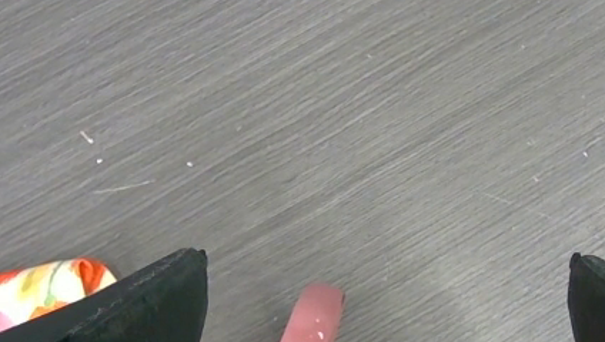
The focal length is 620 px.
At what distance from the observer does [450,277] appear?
347mm

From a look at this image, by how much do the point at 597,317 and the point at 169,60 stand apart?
335mm

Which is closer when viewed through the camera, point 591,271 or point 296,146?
point 591,271

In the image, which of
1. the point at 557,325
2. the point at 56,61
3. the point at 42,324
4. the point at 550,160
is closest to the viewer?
the point at 42,324

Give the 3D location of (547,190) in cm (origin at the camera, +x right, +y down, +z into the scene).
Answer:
(14.5, 1.1, 34.9)

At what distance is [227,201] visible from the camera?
1.242 ft

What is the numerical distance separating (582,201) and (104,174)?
0.29m

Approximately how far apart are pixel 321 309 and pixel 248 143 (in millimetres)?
154

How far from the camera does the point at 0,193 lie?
1.320 ft

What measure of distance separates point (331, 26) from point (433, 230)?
0.471 feet

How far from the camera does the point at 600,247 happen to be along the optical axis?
337mm

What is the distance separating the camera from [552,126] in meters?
0.36

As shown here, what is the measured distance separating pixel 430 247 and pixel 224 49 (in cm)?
17.8

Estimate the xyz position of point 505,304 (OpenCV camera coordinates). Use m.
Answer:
(0.117, 0.077, 0.339)

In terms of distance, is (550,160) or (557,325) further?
(550,160)

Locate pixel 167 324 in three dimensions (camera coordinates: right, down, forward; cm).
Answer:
(-2.6, 3.1, 12.8)

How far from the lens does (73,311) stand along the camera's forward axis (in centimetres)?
11.1

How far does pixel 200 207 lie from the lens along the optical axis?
380mm

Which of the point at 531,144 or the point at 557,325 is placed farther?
the point at 531,144

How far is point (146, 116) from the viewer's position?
0.40 m

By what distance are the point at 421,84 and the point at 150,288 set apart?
0.28 m

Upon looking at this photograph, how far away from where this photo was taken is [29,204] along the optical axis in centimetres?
39.8

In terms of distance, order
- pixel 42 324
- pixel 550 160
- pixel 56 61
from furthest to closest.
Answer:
pixel 56 61 → pixel 550 160 → pixel 42 324
